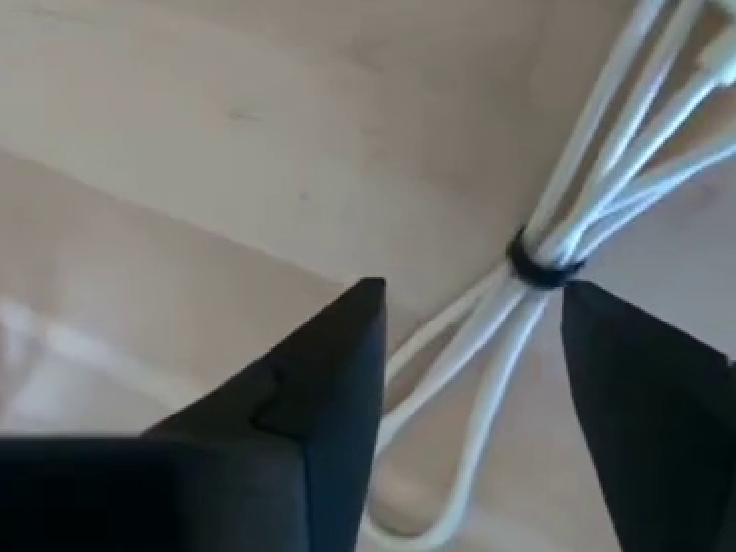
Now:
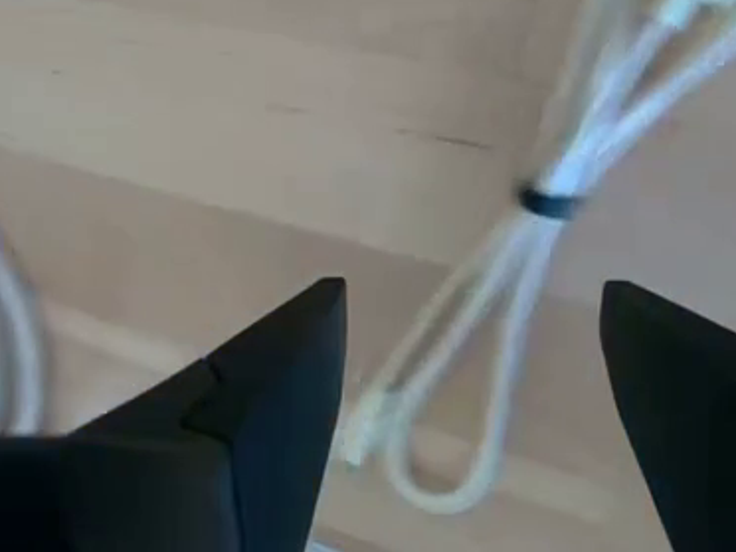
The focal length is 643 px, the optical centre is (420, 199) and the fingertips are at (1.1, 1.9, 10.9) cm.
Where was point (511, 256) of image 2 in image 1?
[496, 317]
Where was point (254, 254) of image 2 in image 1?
[204, 271]
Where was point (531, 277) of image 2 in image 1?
[515, 340]
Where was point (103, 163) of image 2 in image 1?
[30, 149]
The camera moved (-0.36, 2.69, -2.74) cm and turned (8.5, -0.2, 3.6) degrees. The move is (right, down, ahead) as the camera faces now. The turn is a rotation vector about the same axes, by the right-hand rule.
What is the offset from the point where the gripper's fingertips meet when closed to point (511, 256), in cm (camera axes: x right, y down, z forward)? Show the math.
Same point in image 1: (496, 317)
Lens distortion: small
Corrected for the turn = (496, 317) rotated by (-8.5, 0.2, -3.6) degrees = (512, 414)
Shift in y = 414 - 256 = 158 px
Pixels from centre = 414 - 199 = 215 px
Depth = (focal length * move down - pixels from centre * move ahead) / shift = (643 * 2.69 - 215 * (-2.74)) / 158 = (1729.67 - (-589.1)) / 158 = 2318.77 / 158 = 14.7 cm
Right of the camera = (x - centre x) * depth / focal length = (511 - 420) * 14.7 / 643 = 2.1 cm
Down from the camera = (y - centre y) * depth / focal length = (256 - 199) * 14.7 / 643 = 1.3 cm
From the fingertips = (right, down, depth) - fingertips = (2.1, 1.3, 14.7) - (1.1, 1.9, 10.9) = (1.0, -0.6, 3.8) cm
Between the fingers? no
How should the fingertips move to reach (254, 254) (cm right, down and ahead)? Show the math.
Same point in image 1: (204, 271)
Lens distortion: small
Corrected for the turn = (204, 271) rotated by (-8.5, 0.2, -3.6) degrees = (208, 384)
Shift in y = 384 - 254 = 130 px
Pixels from centre = 384 - 199 = 185 px
Depth = (focal length * move down - pixels from centre * move ahead) / shift = (643 * 2.69 - 185 * (-2.74)) / 130 = (1729.67 - (-506.9)) / 130 = 2236.57 / 130 = 17.2 cm
Right of the camera = (x - centre x) * depth / focal length = (254 - 420) * 17.2 / 643 = -4.4 cm
Down from the camera = (y - centre y) * depth / focal length = (254 - 199) * 17.2 / 643 = 1.5 cm
From the fingertips = (right, down, depth) - fingertips = (-4.4, 1.5, 17.2) - (1.1, 1.9, 10.9) = (-5.5, -0.4, 6.3) cm
Between the fingers? no
